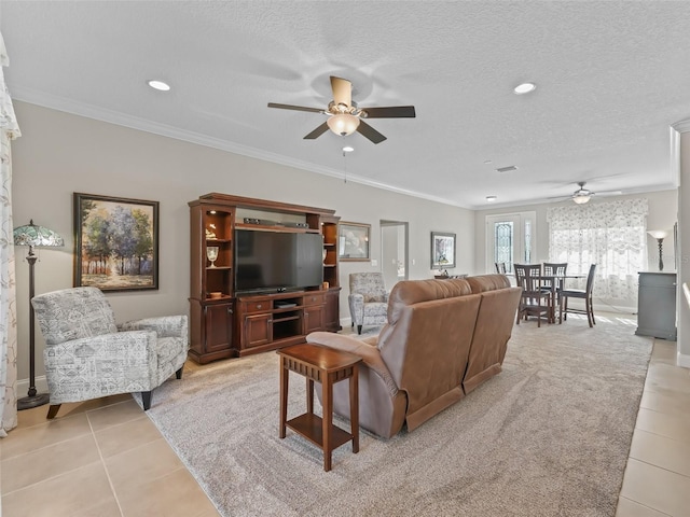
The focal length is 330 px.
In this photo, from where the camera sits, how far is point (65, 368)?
2.52m

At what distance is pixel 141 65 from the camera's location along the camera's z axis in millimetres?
2572

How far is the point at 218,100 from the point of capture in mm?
3150

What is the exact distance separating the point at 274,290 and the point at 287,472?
8.89 ft

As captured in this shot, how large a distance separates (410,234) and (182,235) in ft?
15.7

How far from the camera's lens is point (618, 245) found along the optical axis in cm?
709

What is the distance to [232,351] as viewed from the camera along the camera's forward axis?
4012 mm

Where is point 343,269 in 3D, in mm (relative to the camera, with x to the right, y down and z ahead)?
(-29, 201, 5867)

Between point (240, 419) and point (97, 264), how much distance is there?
7.32 ft

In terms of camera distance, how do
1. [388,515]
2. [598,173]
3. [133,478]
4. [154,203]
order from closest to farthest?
[388,515], [133,478], [154,203], [598,173]

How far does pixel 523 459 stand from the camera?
79.2 inches

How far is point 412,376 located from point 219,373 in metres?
2.28

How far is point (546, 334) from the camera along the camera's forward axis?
5.17 meters

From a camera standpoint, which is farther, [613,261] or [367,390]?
[613,261]

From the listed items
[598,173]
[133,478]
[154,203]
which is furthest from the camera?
[598,173]

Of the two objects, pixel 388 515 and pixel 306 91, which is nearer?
pixel 388 515

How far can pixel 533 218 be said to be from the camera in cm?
841

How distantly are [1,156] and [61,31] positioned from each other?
925 millimetres

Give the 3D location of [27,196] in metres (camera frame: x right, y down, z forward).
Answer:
(-2.88, -0.56, 2.99)

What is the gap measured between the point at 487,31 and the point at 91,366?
12.3ft

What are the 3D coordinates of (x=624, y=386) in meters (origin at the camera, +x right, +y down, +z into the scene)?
(2.65, 1.21, 3.13)

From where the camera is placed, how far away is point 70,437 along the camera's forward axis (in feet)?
7.61

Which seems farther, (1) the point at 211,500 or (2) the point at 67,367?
(2) the point at 67,367
